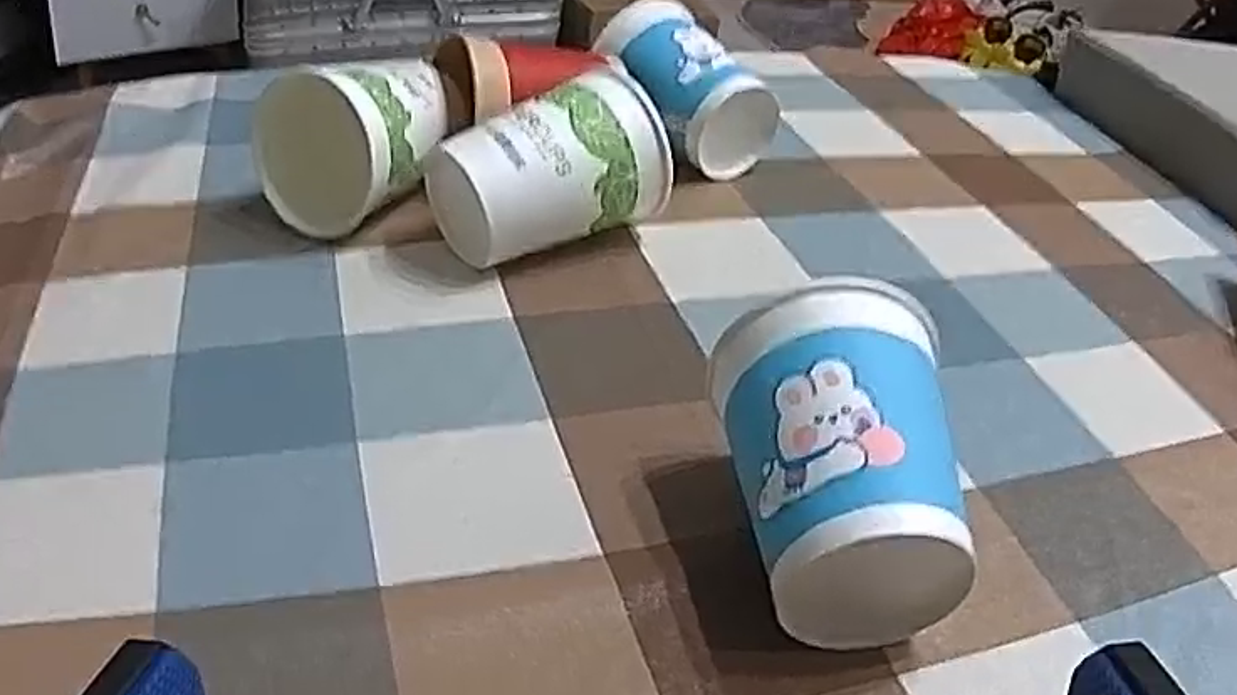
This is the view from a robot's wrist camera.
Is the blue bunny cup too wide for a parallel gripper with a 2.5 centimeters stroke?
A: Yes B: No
A
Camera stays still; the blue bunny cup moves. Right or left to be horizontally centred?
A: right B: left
B
